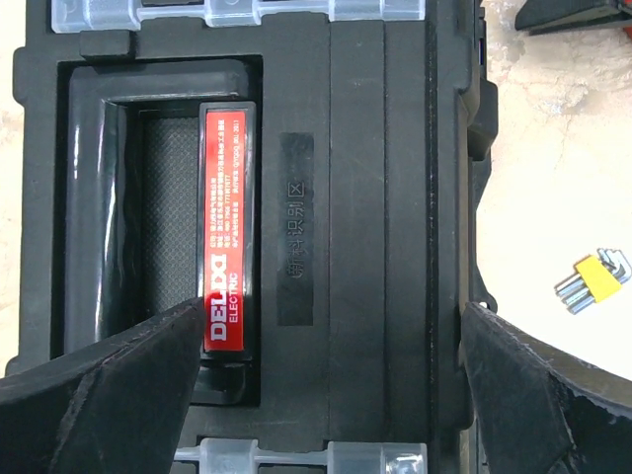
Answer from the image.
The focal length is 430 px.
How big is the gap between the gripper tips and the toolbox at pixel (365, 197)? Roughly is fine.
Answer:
Distance from the claw tips to the toolbox at pixel (365, 197) is estimated at 4 cm.
